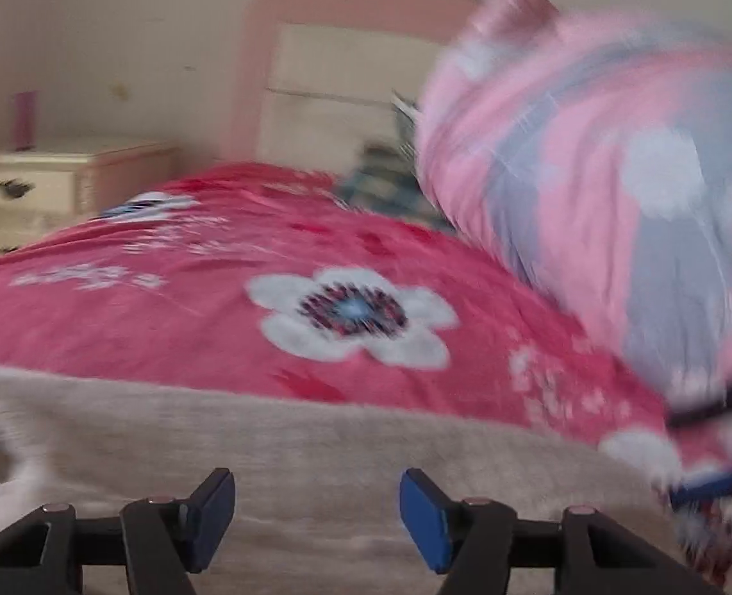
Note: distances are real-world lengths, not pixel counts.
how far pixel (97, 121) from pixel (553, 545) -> It comes to 1615 millimetres.
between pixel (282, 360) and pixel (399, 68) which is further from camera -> Pixel (399, 68), it's more distant.
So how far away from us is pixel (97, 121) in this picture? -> About 1285 millimetres.
